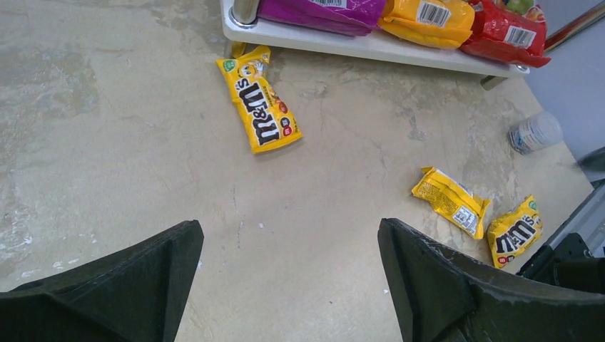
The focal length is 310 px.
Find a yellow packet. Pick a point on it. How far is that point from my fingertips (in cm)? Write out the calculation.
Where the fingertips would meet: at (290, 225), depth ≈ 14.8 cm
Yellow packet: at (265, 115), depth ≈ 34.2 cm
Ahead = object depth - fingertip depth = 34.2 - 14.8 = 19.4 cm
Right of the fingertips ≈ -3.8 cm
Down from the fingertips ≈ -9.0 cm
Straight-line distance = √(ahead² + right² + down²) = √(19.4² + (-3.8)² + (-9.0)²) = 21.7 cm
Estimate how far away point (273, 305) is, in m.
0.304
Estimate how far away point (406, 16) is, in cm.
34.5
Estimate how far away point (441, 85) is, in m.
0.512
